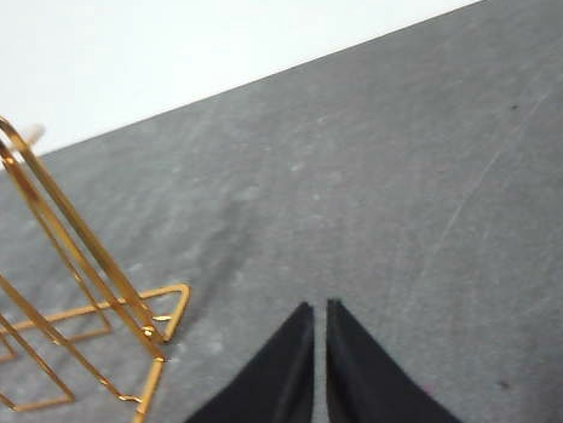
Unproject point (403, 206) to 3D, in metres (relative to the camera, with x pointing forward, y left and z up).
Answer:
(0.368, -0.083, 0.003)

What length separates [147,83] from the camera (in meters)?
0.751

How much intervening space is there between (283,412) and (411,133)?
388 millimetres

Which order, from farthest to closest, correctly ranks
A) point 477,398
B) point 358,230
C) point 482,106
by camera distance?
point 482,106, point 358,230, point 477,398

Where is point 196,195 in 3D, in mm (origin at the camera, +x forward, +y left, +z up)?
(512, 78, 15)

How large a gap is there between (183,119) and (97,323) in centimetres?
35.9

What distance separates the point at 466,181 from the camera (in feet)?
1.186

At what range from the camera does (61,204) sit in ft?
0.981

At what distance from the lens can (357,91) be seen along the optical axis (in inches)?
21.97

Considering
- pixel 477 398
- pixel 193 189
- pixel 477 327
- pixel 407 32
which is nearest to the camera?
pixel 477 398

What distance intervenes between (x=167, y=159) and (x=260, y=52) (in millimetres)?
199

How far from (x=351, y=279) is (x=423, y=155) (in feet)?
0.433

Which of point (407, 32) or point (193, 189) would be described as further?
point (407, 32)

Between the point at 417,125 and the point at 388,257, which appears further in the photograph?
the point at 417,125

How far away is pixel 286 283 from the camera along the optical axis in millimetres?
353

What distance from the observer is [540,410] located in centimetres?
21.9

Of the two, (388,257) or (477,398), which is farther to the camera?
(388,257)

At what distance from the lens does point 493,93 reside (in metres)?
0.440

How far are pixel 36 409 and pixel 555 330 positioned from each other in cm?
30.6

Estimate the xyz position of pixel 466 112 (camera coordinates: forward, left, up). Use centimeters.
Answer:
(43.5, -15.1, 8.1)

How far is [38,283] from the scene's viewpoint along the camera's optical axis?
0.499 m

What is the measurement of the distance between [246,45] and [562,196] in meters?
0.489

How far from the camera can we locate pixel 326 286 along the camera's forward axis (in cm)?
33.5
